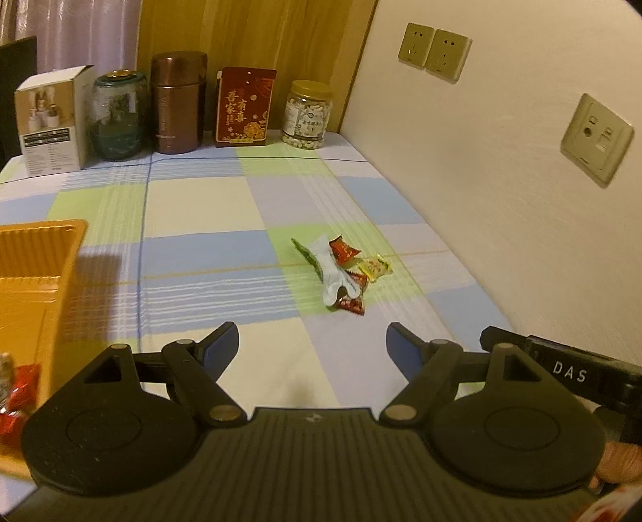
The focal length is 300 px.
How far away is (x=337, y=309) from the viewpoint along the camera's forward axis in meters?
0.338

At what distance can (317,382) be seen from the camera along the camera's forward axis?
26.8cm

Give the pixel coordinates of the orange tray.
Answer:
[36,276]

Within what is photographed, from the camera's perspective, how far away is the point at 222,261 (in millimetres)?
356

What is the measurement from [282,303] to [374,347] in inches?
4.43

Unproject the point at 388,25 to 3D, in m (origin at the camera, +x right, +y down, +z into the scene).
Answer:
(0.168, -0.506, 0.506)

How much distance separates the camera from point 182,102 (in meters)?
0.464

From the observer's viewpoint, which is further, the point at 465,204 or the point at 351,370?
the point at 465,204

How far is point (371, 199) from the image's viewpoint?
21.11 inches

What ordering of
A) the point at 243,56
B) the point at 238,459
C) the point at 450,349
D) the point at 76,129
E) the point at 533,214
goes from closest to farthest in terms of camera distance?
1. the point at 238,459
2. the point at 450,349
3. the point at 533,214
4. the point at 76,129
5. the point at 243,56

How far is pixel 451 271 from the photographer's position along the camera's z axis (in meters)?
0.435

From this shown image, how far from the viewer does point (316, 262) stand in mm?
361

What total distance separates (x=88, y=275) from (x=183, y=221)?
6.14 inches

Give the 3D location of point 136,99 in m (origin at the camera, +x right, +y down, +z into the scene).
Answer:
(-0.321, -0.280, 0.423)

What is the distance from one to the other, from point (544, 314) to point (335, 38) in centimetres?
68.5

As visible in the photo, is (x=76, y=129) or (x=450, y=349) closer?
(x=450, y=349)

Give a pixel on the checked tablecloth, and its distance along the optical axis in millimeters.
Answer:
[200,209], 419 millimeters

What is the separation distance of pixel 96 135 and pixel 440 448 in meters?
0.630

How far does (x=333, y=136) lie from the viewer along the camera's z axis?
0.721m
